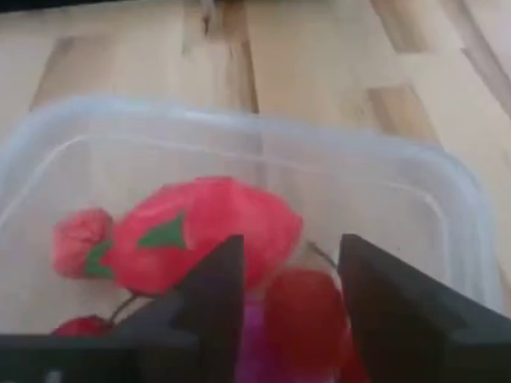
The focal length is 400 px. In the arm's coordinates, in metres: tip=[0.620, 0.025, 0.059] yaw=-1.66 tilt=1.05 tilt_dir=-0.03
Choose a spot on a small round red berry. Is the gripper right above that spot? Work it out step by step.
Small round red berry: at (300, 305)
Going straight down, the gripper lands at: (299, 263)
Offset right in the image ≈ 0.000 m
Offset up in the image ≈ -0.013 m
Image right, in the arm's axes = (cos(yaw), sin(yaw)) = (cos(-1.66), sin(-1.66)) = (-0.089, -0.996)
Image up, in the arm's axes = (-sin(yaw), cos(yaw)) = (0.996, -0.089)
Move = offset right × image right + offset up × image up = 0.000 × (-0.089, -0.996) + (-0.013) × (0.996, -0.089) = (-0.013, 0.001) m
Goal = tip + move = (0.620, 0.025) + (-0.013, 0.001) = (0.607, 0.026) m
Distance to move = √((-0.013)² + 0.001²) = 0.013 m
Lined up (within 0.02 m)? 0.013 < 0.02, so yes
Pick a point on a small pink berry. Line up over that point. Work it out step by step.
Small pink berry: at (82, 244)
Going straight down, the gripper lands at: (299, 263)
Offset right in the image ≈ -0.084 m
Offset up in the image ≈ 0.024 m
Image right, in the arm's axes = (cos(yaw), sin(yaw)) = (cos(-1.66), sin(-1.66)) = (-0.089, -0.996)
Image up, in the arm's axes = (-sin(yaw), cos(yaw)) = (0.996, -0.089)
Move = offset right × image right + offset up × image up = -0.084 × (-0.089, -0.996) + 0.024 × (0.996, -0.089) = (0.031, 0.082) m
Goal = tip + move = (0.620, 0.025) + (0.031, 0.082) = (0.651, 0.107) m
Distance to move = √(0.031² + 0.082²) = 0.088 m
Already lined up (within 0.02 m)? 0.088 ≥ 0.02, so no
